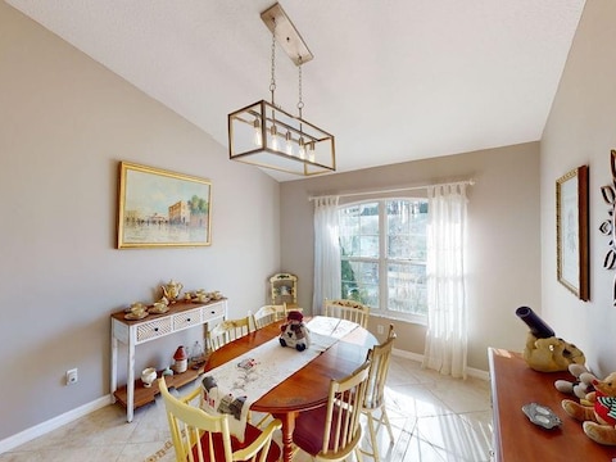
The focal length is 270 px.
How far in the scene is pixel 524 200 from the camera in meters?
2.88

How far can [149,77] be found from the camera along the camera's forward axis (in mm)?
2309

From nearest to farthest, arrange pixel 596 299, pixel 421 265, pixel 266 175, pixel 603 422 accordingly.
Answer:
pixel 603 422 < pixel 596 299 < pixel 421 265 < pixel 266 175

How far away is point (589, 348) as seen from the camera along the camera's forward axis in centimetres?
156

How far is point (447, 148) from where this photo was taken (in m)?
3.05

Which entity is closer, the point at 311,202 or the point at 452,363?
the point at 452,363

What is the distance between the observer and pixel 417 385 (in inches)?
112

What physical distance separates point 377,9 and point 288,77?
0.78 meters

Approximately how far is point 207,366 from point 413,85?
249 cm

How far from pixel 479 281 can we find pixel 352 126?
207 cm

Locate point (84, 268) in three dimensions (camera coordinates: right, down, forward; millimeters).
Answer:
(-1900, 318, 2076)

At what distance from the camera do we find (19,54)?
173 cm

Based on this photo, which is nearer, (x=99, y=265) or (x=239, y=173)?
(x=99, y=265)

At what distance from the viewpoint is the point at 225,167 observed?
3342 mm

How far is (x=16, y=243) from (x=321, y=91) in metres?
2.59

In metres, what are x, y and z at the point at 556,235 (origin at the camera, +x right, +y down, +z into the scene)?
(1.80, 0.03, 2.25)

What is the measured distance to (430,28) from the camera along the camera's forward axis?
1.75 metres

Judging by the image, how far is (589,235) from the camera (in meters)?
1.58

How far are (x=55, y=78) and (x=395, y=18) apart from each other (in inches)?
98.8

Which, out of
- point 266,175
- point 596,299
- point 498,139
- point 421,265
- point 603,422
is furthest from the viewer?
point 266,175

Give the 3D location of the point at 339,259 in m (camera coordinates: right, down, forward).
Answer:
(0.37, 0.39, 3.78)

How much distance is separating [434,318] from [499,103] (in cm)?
215

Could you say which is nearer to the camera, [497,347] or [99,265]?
[99,265]
